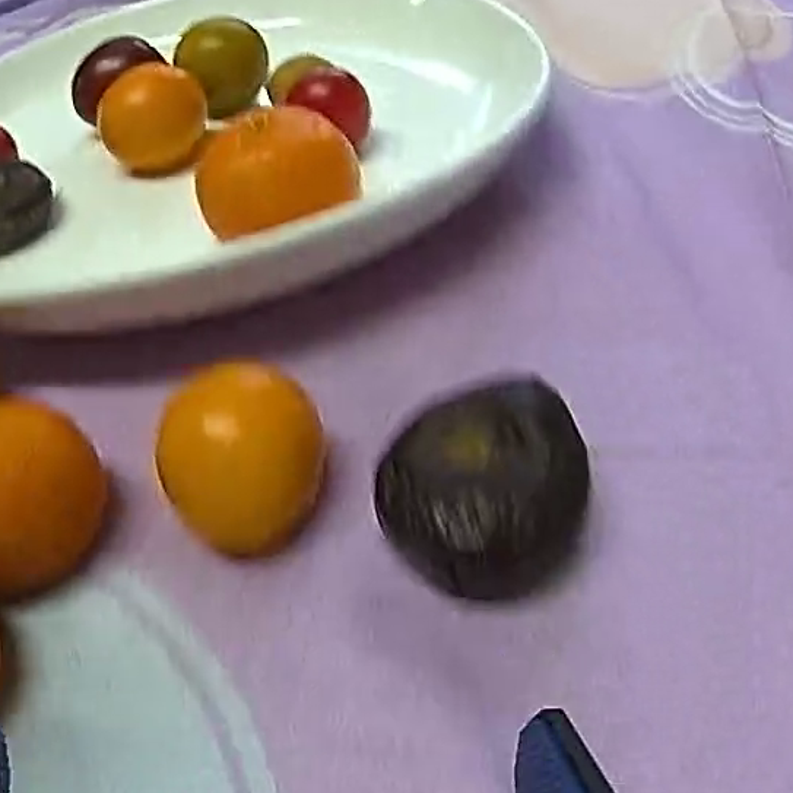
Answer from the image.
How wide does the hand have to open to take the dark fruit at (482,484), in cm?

Approximately 4.3 centimeters.

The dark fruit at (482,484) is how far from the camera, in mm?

Approximately 167 millimeters.

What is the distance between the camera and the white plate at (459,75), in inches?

Approximately 11.9 inches.

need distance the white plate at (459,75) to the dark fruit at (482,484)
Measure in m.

Approximately 0.207 meters.

